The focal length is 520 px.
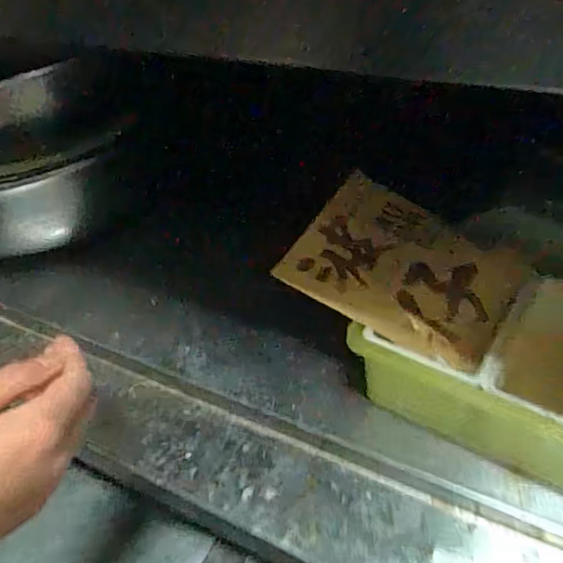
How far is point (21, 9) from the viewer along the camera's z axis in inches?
17.35

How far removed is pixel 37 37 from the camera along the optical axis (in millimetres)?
463

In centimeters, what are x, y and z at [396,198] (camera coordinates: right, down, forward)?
(8.2, -5.9, 37.4)

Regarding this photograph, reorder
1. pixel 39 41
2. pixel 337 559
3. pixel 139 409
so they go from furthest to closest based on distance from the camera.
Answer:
pixel 39 41
pixel 139 409
pixel 337 559

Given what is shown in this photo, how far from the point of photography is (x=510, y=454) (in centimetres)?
31.6

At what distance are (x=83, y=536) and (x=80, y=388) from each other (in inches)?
12.36

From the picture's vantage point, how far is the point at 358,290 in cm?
32.9

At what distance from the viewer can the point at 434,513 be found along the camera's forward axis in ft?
1.043

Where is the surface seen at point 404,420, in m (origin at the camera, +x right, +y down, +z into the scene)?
(0.081, 0.091, 0.343)

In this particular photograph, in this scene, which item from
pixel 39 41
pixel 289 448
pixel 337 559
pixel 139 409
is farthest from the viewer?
pixel 39 41

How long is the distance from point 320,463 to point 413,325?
11.4 centimetres

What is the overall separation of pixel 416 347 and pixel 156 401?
20.5 centimetres

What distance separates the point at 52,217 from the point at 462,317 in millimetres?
368

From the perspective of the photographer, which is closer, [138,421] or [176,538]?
[138,421]

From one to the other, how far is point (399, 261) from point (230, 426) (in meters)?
0.167

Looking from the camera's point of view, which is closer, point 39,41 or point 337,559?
point 337,559

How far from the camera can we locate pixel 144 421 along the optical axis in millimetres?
391

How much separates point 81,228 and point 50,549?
12.31 inches

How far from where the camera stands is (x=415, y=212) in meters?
0.366

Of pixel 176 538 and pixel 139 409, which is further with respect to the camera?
pixel 176 538

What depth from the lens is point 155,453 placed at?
1.212 feet

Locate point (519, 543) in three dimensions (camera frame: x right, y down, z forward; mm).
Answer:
(138, 152, 302)

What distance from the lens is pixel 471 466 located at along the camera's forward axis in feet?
1.045
